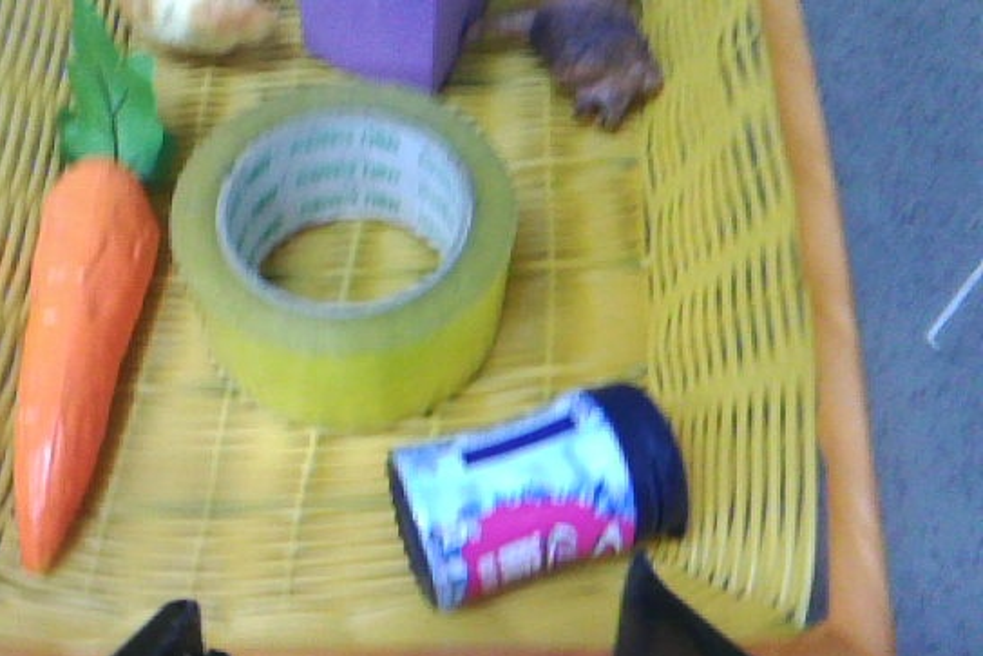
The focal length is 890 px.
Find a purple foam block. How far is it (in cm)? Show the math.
Location: (386, 40)
Edge pixels: (306, 46), (460, 46)
Size in the image = 460 - 306 = 154 px
True size ~ 6.5 cm
Depth = focal length * true size / size in the image = 890 * 6.5 / 154 = 37.6 cm
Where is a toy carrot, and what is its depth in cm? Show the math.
Location: (96, 249)
Edge pixels: (44, 570), (127, 56)
Size in the image = sqrt((127 - 44)**2 + (570 - 56)**2) = 521 px
True size ~ 18.2 cm
Depth = focal length * true size / size in the image = 890 * 18.2 / 521 = 31.1 cm
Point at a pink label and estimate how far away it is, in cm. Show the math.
Location: (525, 539)
Edge pixels: (465, 559), (607, 514)
Size in the image = sqrt((607 - 465)**2 + (559 - 514)**2) = 149 px
True size ~ 4.1 cm
Depth = focal length * true size / size in the image = 890 * 4.1 / 149 = 24.5 cm
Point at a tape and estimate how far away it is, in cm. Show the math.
Location: (337, 153)
Edge pixels: (290, 93), (421, 412)
Size in the image = sqrt((421 - 290)**2 + (412 - 93)**2) = 345 px
True size ~ 12.0 cm
Depth = focal length * true size / size in the image = 890 * 12.0 / 345 = 31.0 cm
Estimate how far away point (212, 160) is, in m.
0.297
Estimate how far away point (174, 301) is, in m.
0.333
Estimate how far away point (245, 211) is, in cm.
30.6
